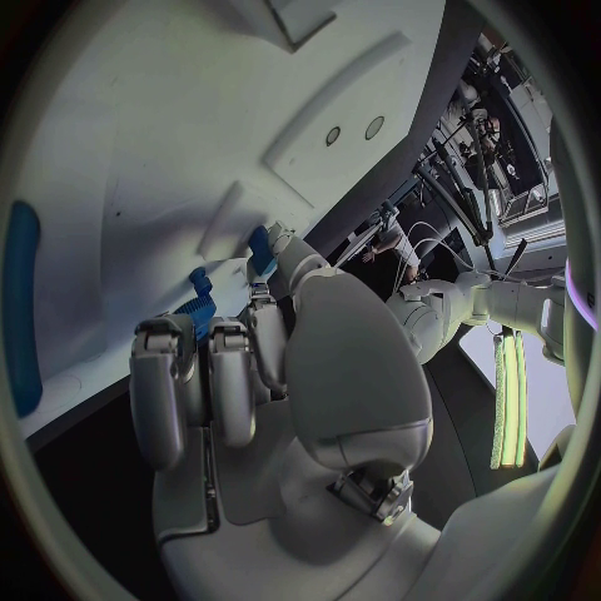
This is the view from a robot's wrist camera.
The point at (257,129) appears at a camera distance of 65 millimeters.
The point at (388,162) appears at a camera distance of 225 millimeters.
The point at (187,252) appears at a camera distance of 96 millimeters.
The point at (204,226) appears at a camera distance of 91 millimeters.
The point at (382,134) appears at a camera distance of 120 millimeters.
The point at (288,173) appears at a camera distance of 96 millimeters.
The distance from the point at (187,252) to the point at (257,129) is 74 millimeters.
